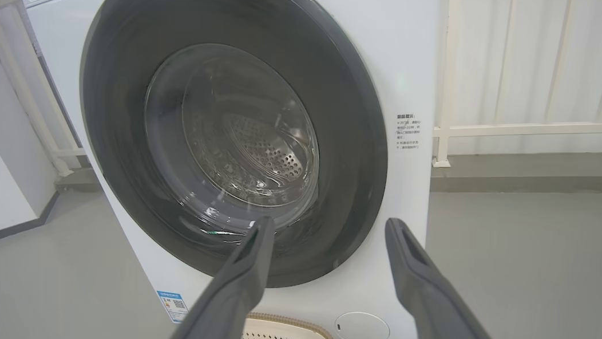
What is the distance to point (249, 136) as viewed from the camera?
459mm

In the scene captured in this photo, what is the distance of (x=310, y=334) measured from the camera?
1.564 ft

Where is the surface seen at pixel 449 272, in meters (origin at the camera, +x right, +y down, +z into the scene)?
(0.395, 0.277, 0.710)

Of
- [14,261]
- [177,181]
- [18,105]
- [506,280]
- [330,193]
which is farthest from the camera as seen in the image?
[18,105]

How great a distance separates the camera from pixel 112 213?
1347 millimetres

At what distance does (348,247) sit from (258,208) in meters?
0.187

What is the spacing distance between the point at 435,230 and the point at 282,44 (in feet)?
2.643

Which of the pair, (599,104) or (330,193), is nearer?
(330,193)

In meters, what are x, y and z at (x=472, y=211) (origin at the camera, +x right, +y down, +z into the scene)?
(0.616, 0.150, 0.960)

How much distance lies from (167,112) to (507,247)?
0.924m

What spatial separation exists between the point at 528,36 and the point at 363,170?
1045mm

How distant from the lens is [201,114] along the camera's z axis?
0.461m

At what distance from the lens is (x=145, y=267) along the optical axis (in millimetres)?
605

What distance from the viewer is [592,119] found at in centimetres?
96.4

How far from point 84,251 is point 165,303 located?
68.3cm

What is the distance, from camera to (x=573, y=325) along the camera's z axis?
1.680 ft

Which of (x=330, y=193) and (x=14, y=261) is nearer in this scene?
(x=330, y=193)

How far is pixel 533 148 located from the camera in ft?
3.698

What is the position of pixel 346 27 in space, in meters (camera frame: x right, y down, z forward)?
(0.052, -0.163, 0.323)

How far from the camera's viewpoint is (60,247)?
3.726 feet

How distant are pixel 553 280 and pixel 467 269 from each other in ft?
0.647

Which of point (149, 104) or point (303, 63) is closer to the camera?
point (303, 63)

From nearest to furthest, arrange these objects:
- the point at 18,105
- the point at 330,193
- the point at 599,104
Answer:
the point at 330,193
the point at 599,104
the point at 18,105
